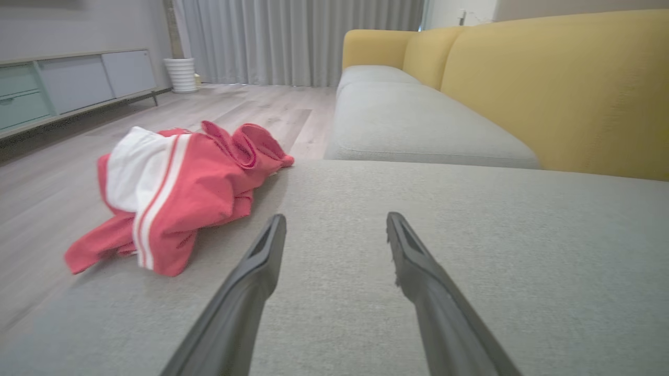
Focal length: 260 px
Operator: I want to know how far the point at (612, 224) is from the camera. Answer in metres. Answer in a sentence.
Robot: The point at (612, 224) is at a depth of 0.3 meters.
Operator: i need the depth for the point at (572, 100)
Answer in metres. Answer in a sentence.
Robot: The camera's distance to the point at (572, 100) comes out to 0.6 meters.
Operator: Find the depth of the point at (178, 106). Answer in metres. Answer in a sentence.
Robot: The point at (178, 106) sits 2.4 meters from the camera.
Operator: depth from camera for the point at (190, 72)
Answer in metres. Answer in a sentence.
Robot: The range from the camera to the point at (190, 72) is 3.0 meters.
Operator: Which of these two is further from the camera: the point at (290, 61), the point at (569, 283)? Answer in a sentence.
Robot: As for the point at (290, 61) and the point at (569, 283), the farther away is the point at (290, 61).
Operator: depth of the point at (95, 149)
Answer in metres. Answer in a sentence.
Robot: The estimated depth of the point at (95, 149) from the camera is 1.5 meters.
